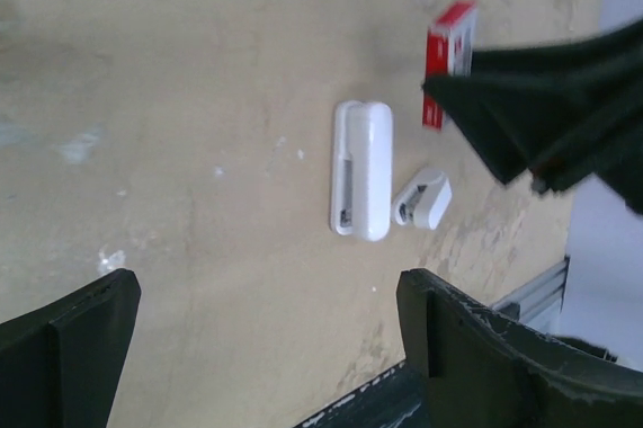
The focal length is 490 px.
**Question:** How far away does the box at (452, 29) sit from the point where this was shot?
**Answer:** About 277 mm

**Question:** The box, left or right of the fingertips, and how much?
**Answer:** 96 mm right

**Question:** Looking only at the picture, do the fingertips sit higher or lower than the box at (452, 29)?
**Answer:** Lower

